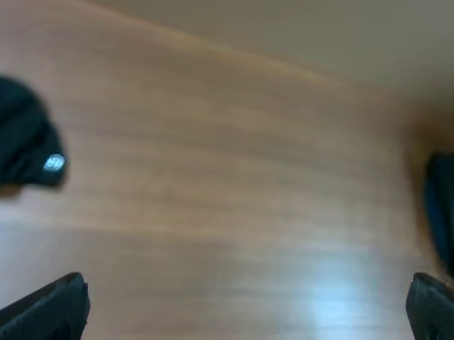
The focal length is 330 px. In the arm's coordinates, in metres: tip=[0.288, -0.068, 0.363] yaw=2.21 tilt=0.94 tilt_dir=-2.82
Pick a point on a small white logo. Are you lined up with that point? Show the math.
Small white logo: pixel (53, 164)
Where the gripper would land if it went straight down: (128, 310)
Gap right in the picture ~ -0.120 m
Gap up in the picture ~ 0.172 m
Picture right, in the arm's axes = (cos(yaw), sin(yaw)) = (cos(2.21), sin(2.21)) = (-0.597, 0.803)
Picture up, in the arm's axes = (-sin(yaw), cos(yaw)) = (-0.803, -0.597)
Move = gap right * picture right + gap up * picture up = -0.120 * (-0.597, 0.803) + 0.172 * (-0.803, -0.597) = (-0.066, -0.199) m
Goal = tip + move = (0.288, -0.068) + (-0.066, -0.199) = (0.222, -0.267) m
Distance to move = sqrt((-0.066)**2 + (-0.199)**2) = 0.210 m
Lined up (within 0.02 m)? 0.210 >= 0.02, so no
